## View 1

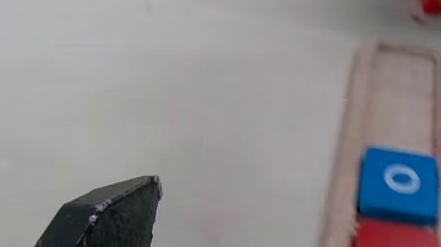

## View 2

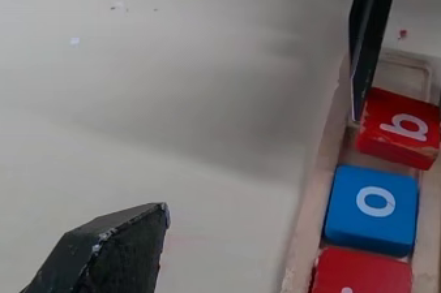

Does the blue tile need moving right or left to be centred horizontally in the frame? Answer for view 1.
left
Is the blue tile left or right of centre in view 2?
right
